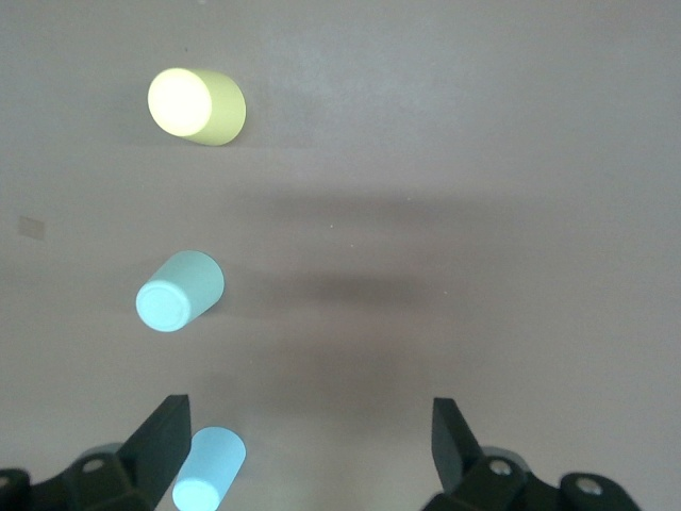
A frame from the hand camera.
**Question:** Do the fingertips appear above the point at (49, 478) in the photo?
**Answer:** yes

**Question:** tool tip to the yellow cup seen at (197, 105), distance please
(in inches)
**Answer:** 11.5 in

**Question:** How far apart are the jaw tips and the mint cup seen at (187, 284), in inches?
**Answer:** 11.8 in

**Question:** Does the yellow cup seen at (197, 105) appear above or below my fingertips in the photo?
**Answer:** above

